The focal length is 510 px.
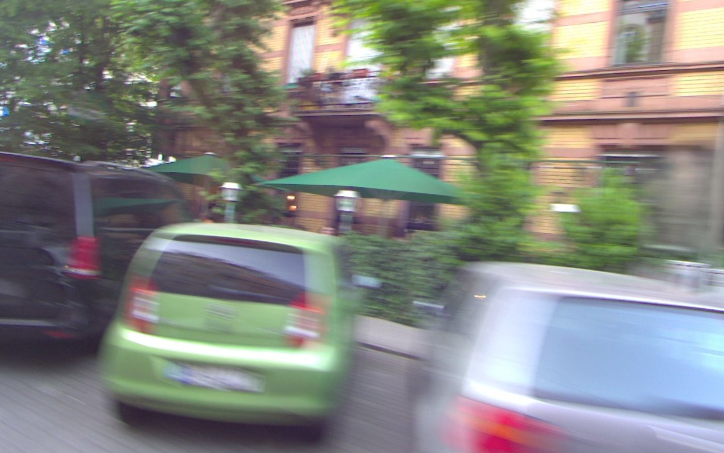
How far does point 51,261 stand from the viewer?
4549 millimetres

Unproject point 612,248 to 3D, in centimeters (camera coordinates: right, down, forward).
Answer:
(326, 28, 650)

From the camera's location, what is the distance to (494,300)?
248 cm

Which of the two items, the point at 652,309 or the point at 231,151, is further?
the point at 231,151

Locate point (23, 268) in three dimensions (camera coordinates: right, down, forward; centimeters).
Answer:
(-292, 35, 459)

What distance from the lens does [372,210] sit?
553 inches

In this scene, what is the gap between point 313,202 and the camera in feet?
50.1

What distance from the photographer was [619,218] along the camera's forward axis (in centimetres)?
661

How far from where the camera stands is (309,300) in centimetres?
350

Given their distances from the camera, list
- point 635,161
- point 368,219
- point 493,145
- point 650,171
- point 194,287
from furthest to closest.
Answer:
point 368,219
point 650,171
point 635,161
point 493,145
point 194,287

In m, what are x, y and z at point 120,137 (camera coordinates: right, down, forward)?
(-6.74, -2.37, 14.93)

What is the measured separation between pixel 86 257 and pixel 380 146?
33.3 feet

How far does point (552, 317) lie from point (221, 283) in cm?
220

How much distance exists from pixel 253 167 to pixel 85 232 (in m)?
7.78

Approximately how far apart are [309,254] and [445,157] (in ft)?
32.2

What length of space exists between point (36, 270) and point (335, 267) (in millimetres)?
2670

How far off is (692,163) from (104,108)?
49.4ft

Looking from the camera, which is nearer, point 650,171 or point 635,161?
point 635,161

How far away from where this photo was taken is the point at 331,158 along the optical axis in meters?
14.9

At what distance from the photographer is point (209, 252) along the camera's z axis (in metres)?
3.63

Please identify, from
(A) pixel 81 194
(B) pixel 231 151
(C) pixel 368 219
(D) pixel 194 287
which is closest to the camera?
(D) pixel 194 287

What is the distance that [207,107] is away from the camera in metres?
12.0

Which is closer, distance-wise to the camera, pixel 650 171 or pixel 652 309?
pixel 652 309
